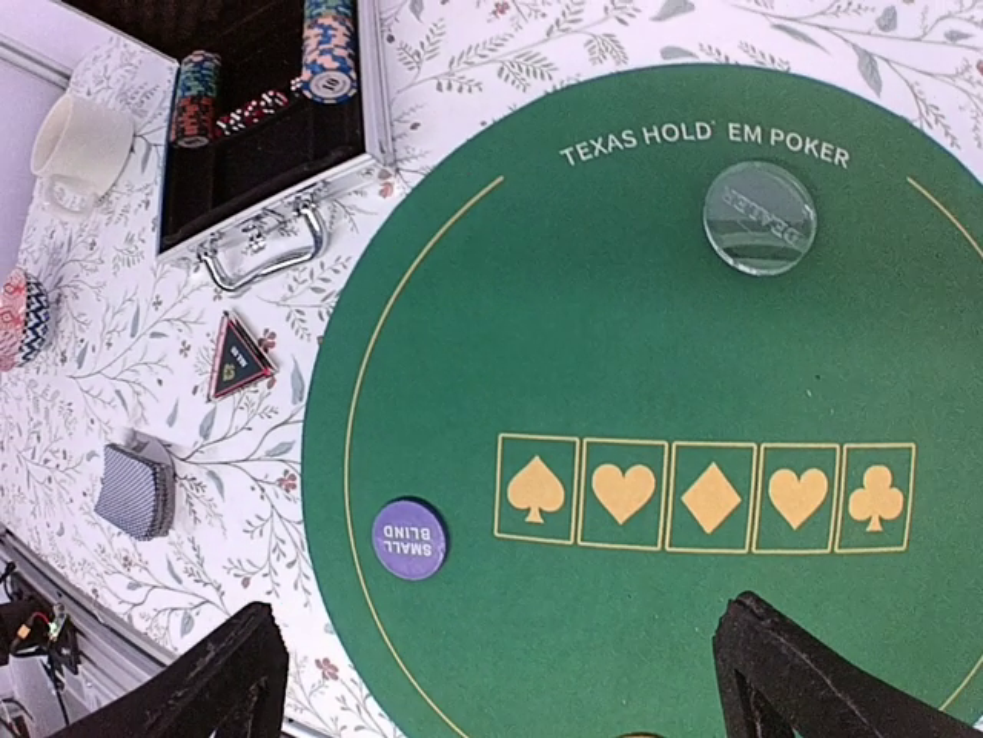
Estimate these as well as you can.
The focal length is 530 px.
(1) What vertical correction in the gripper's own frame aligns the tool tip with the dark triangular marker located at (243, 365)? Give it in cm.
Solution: Move the gripper 5.4 centimeters down.
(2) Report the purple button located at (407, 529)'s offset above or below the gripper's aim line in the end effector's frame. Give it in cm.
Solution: Move 11.7 centimeters down.
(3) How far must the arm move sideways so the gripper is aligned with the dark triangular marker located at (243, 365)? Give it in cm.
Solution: 17.3 centimeters left, approximately.
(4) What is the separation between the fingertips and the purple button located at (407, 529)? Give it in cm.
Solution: Around 20.0 centimeters, I'd say.
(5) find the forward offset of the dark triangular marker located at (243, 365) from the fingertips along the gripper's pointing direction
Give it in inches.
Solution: 9.5 inches or so.
